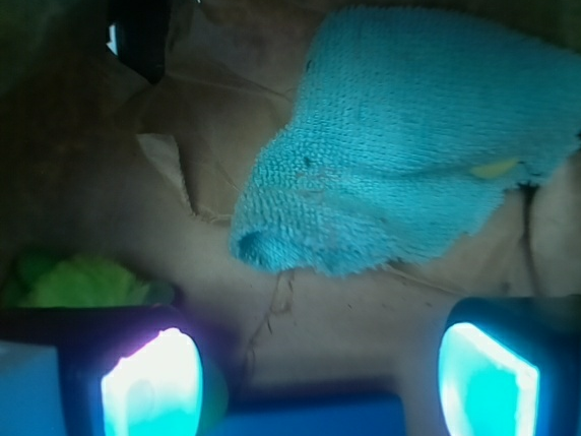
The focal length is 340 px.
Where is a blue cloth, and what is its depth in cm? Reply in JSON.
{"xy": [416, 140], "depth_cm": 10.9}
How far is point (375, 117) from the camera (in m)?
0.11
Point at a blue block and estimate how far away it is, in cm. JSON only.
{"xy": [310, 423], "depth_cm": 9.8}
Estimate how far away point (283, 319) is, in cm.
12.4
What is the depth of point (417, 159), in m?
0.11
